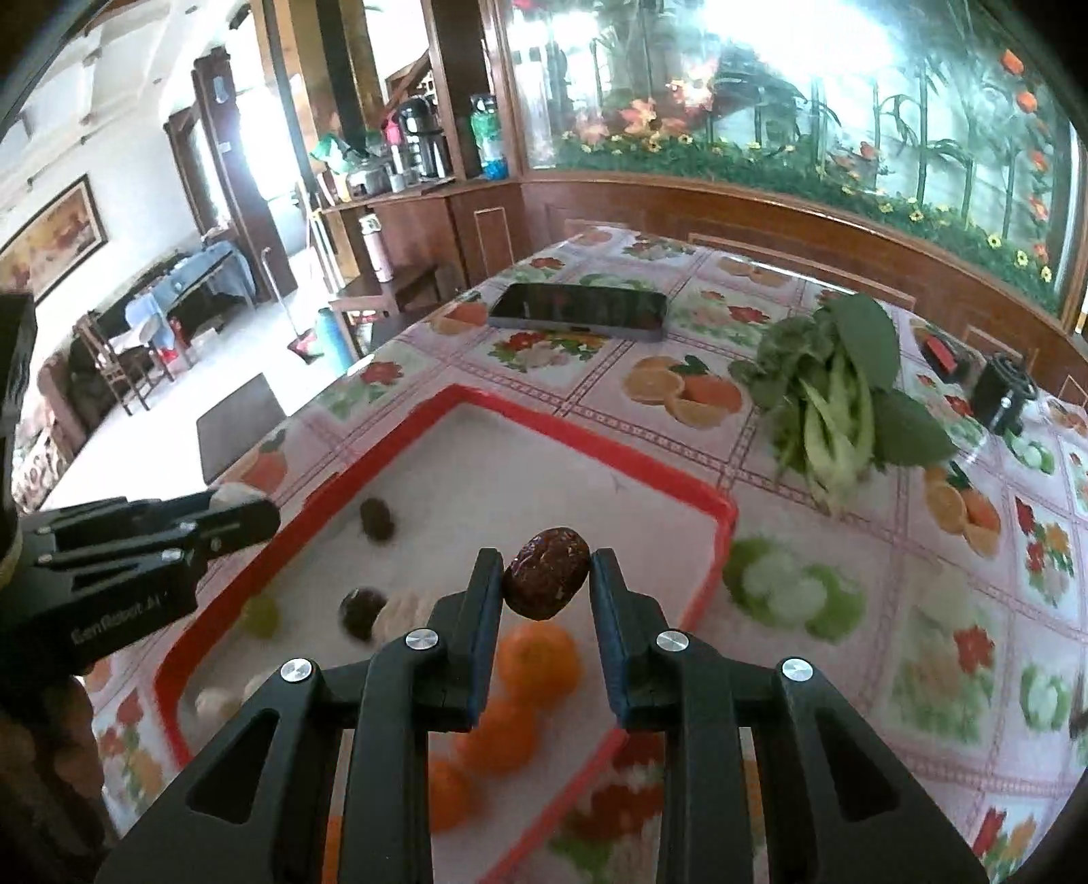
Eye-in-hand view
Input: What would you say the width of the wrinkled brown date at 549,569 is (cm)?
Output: 2.0 cm
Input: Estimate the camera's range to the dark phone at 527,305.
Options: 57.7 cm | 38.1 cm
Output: 38.1 cm
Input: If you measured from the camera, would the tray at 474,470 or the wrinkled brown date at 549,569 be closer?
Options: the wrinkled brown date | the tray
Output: the wrinkled brown date
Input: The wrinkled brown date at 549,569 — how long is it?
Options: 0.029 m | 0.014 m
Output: 0.029 m
